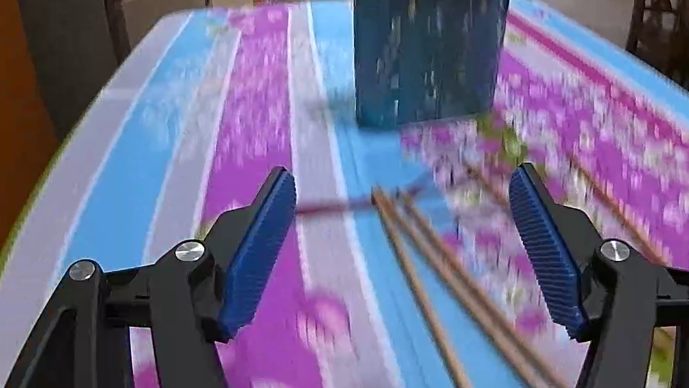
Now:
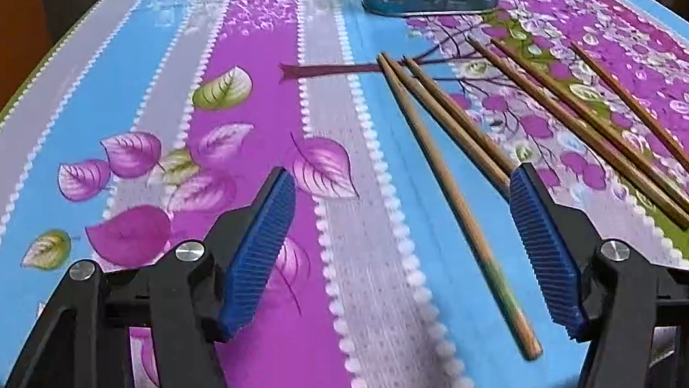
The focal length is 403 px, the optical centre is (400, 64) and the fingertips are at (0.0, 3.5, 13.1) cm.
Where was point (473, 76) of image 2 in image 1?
[467, 207]
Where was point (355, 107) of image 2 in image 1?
[351, 253]
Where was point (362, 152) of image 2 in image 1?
[359, 305]
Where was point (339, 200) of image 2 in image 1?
[340, 358]
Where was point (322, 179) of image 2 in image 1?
[323, 333]
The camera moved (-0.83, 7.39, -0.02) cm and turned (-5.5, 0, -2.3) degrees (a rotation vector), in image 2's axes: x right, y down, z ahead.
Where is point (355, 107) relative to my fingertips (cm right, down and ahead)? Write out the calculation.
Same point in image 1: (351, 253)
Lens distortion: too large to triangulate
Estimated depth ≈ 25.8 cm
Right of the camera = (x − centre x) × depth / focal length = (355 − 400) × 25.8 / 403 = -2.9 cm
Down from the camera = (y − centre y) × depth / focal length = (107 − 64) × 25.8 / 403 = 2.8 cm
From the fingertips = (right, down, depth) − fingertips = (-2.9, 2.8, 25.8) − (0.0, 3.5, 13.1) = (-2.9, -0.7, 12.7) cm
Between the fingers? no
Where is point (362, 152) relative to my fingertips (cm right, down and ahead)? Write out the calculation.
Same point in image 1: (359, 305)
Lens distortion: too large to triangulate
Estimated depth ≈ 22.3 cm
Right of the camera = (x − centre x) × depth / focal length = (362 − 400) × 22.3 / 403 = -2.1 cm
Down from the camera = (y − centre y) × depth / focal length = (152 − 64) × 22.3 / 403 = 4.9 cm
From the fingertips = (right, down, depth) − fingertips = (-2.1, 4.9, 22.3) − (0.0, 3.5, 13.1) = (-2.1, 1.4, 9.2) cm
Between the fingers? no
